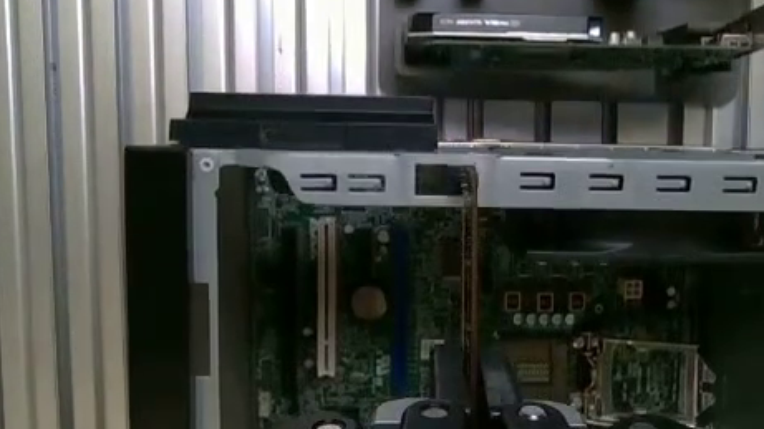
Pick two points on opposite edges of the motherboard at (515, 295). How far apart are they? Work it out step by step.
Physical size ≈ 25.1 cm
Edge pixels: (254, 300), (693, 293)
Apparent size = √((693 - 254)² + (300 - 293)²) = 439 px
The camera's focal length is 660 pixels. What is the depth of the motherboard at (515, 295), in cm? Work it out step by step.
Distance from the camera = focal length × physical size / apparent size = 660 × 25.1 / 439 = 37.7 cm
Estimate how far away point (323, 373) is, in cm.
35.7
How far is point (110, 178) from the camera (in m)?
0.371
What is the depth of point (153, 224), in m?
0.206
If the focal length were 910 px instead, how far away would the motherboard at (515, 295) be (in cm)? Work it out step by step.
Distance from the camera = focal length × physical size / apparent size = 910 × 25.1 / 439 = 52.0 cm
